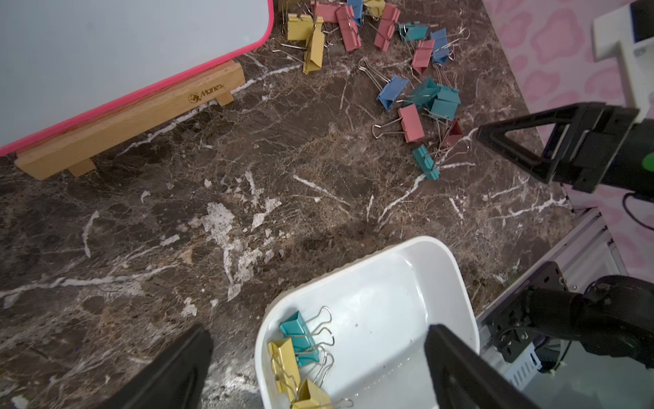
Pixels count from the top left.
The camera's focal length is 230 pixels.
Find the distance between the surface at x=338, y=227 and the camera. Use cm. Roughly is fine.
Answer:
31 centimetres
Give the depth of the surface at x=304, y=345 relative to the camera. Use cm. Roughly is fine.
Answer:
25 centimetres
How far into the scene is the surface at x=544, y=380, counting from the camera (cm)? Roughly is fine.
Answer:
40 centimetres
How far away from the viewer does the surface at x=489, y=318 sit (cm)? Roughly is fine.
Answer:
37 centimetres
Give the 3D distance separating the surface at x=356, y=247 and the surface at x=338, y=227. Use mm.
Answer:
36 millimetres
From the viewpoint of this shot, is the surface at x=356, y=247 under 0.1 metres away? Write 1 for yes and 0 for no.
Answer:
0
